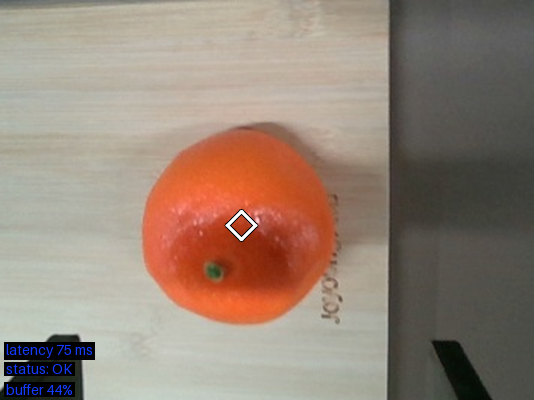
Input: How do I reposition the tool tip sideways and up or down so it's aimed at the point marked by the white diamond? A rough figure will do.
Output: 8 millimeters left and 32 millimeters up.
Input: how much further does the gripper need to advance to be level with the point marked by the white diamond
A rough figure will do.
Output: Looks like 44 millimeters.
